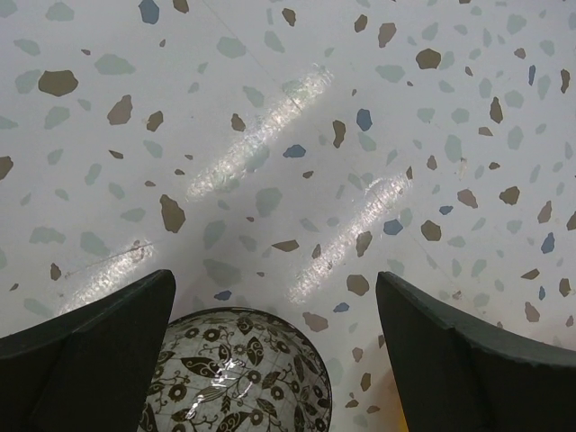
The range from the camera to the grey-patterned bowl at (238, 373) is 23.1cm.
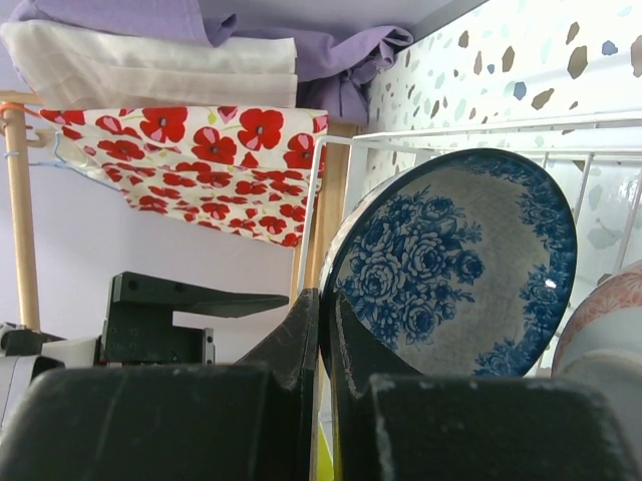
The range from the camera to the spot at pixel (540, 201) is 15.9cm.
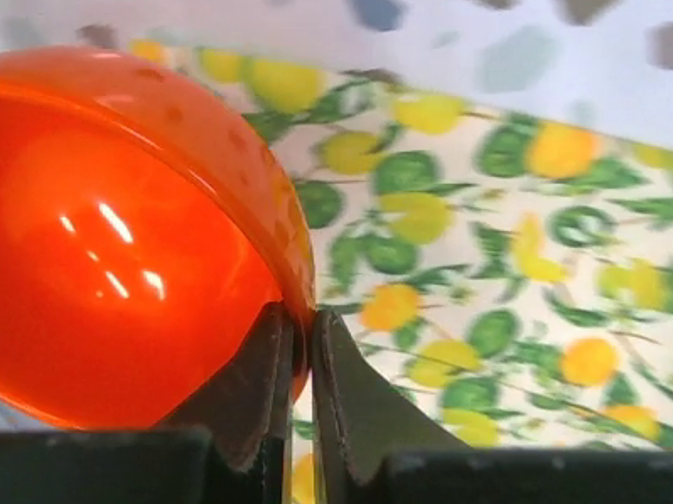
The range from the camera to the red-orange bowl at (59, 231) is 16.9cm.
